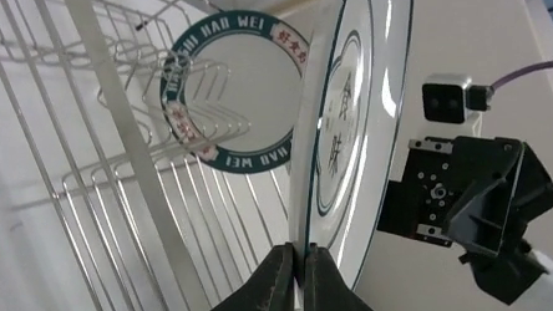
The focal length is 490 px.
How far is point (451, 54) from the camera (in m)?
1.07
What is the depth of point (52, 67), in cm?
39.7
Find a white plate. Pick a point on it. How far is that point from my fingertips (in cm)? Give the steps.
Where the fingertips would meet: at (300, 256), depth ≈ 14.9 cm
White plate: at (236, 92), depth ≈ 54.7 cm
Forward = object depth - fingertip depth = 54.7 - 14.9 = 39.8 cm
Right of the fingertips ≈ -9.0 cm
Down from the fingertips ≈ -13.4 cm
Distance = sqrt(forward^2 + right^2 + down^2) = sqrt(39.8^2 + (-9.0)^2 + (-13.4)^2) = 42.9 cm
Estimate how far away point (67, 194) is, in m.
0.36
